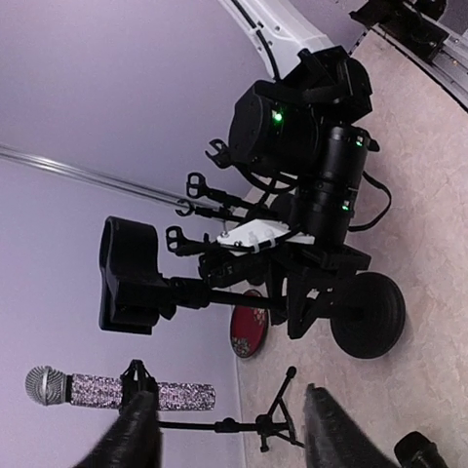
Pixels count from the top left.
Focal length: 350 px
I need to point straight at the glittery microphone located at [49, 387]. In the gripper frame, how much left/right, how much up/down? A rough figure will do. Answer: left 8 inches; down 9 inches
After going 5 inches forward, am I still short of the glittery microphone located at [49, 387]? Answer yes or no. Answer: yes
